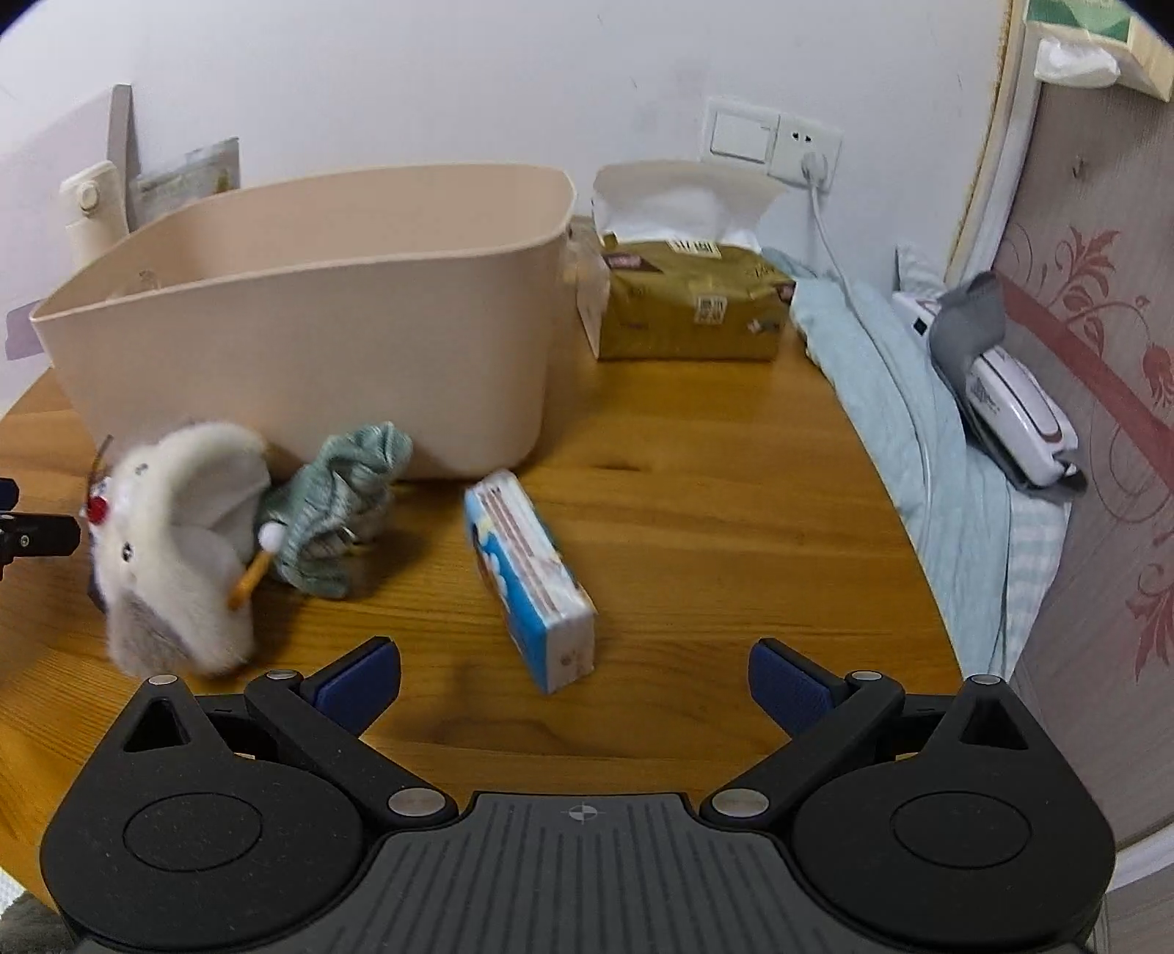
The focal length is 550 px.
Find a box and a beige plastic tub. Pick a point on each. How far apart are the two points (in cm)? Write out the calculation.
Box: pixel (548, 610), depth ≈ 16.1 cm
Beige plastic tub: pixel (303, 310), depth ≈ 17.1 cm
Gap in the image plane ≈ 13.8 cm
Depth gap = 17.1 - 16.1 = 1.0 cm
Distance = sqrt(gap in the image plane^2 + depth gap^2) = sqrt(13.8^2 + 1.0^2) = 13.8 cm
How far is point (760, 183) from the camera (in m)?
0.309
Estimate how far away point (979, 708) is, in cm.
7.2
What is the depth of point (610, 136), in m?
0.530
